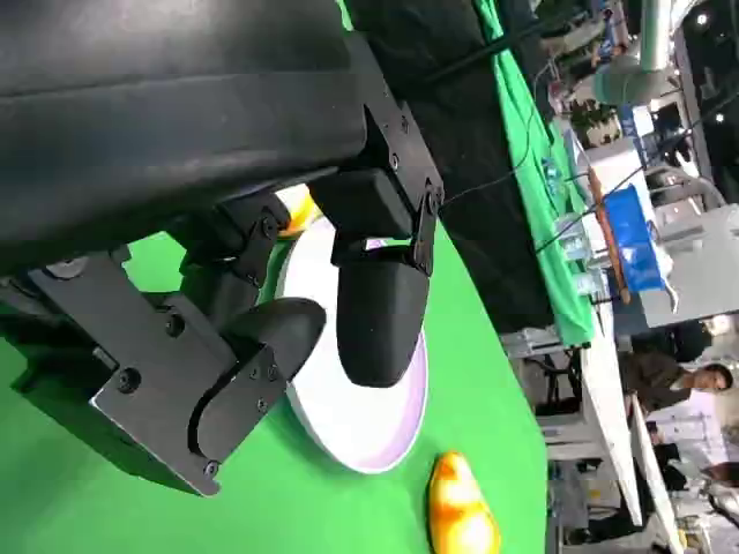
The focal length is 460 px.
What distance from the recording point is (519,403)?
72.6 centimetres

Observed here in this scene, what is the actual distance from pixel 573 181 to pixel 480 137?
59.4 cm

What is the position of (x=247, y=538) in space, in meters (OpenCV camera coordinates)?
(-0.069, 0.141, 0.244)

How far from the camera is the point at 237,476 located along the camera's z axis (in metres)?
0.250

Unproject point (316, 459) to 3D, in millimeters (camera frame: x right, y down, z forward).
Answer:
(-40, 123, 307)

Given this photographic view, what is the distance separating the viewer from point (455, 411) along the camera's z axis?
0.514 meters

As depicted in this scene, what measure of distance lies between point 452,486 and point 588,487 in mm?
2595

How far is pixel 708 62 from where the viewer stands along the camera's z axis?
4.060 m

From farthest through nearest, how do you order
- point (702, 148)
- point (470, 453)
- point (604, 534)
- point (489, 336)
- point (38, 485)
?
point (702, 148)
point (604, 534)
point (489, 336)
point (470, 453)
point (38, 485)

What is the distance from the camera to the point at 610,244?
1110 mm

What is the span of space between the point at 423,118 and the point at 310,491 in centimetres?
76.2

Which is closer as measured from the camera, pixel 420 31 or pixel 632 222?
pixel 420 31

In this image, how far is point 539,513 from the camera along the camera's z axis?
2.207 ft

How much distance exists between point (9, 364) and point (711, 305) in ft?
6.349

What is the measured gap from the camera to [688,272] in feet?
5.483

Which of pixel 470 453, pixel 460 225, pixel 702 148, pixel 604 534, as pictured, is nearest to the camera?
pixel 470 453

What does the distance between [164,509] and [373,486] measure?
0.180 m

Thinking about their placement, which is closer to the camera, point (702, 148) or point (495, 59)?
point (495, 59)

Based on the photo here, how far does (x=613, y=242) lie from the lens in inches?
43.67

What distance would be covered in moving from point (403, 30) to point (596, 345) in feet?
3.644

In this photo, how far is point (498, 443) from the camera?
0.602 metres

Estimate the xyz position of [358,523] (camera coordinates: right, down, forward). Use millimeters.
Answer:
(-12, 177, 326)

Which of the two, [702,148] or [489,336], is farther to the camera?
[702,148]
